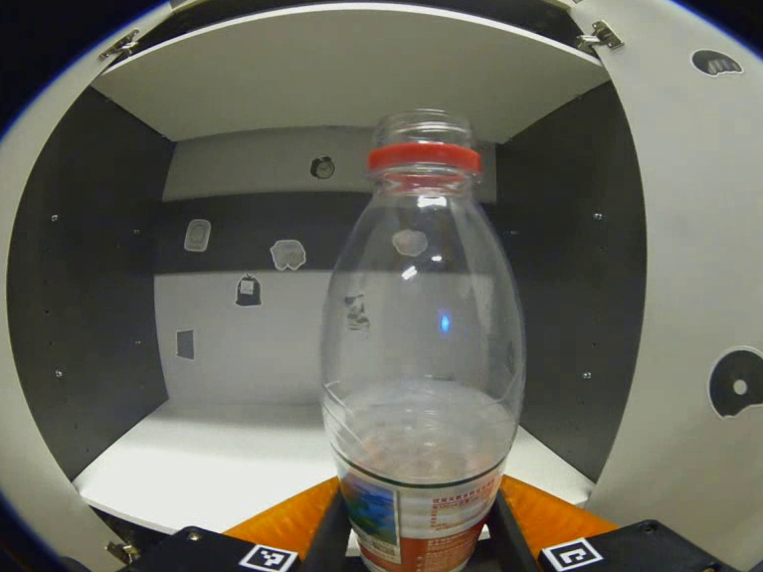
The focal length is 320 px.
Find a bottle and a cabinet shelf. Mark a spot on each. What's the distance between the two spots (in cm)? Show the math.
Bottle: at (422, 357), depth ≈ 7.4 cm
Cabinet shelf: at (198, 457), depth ≈ 24.2 cm
Offset across the image ≈ 26.8 cm
Depth offset = 24.2 - 7.4 = 16.8 cm
Distance = √(offset across the image² + depth offset²) = √(26.8² + 16.8²) = 31.6 cm
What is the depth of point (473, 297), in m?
0.077
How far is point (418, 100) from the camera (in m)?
0.297
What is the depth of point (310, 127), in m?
0.359
